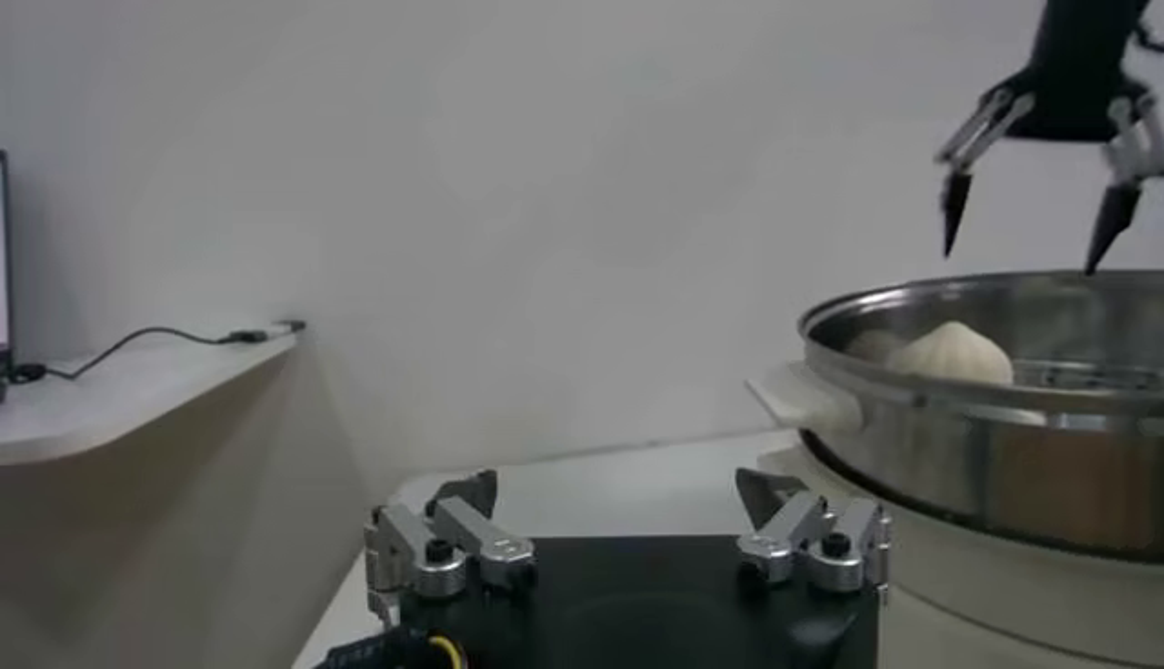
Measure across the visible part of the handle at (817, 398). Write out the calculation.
Actual span ≈ 5.8 cm
Opposite edges: (755, 398), (855, 398)
Span in the image = 855 − 755 = 100 px
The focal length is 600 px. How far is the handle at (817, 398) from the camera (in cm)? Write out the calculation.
Depth = focal length × actual span ÷ span in the image = 600 × 5.8 ÷ 100 = 34.8 cm
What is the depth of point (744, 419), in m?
0.777
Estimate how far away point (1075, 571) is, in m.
0.260
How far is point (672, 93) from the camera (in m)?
0.677
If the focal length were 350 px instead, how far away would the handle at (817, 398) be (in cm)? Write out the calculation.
Depth = focal length × actual span ÷ span in the image = 350 × 5.8 ÷ 100 = 20.3 cm
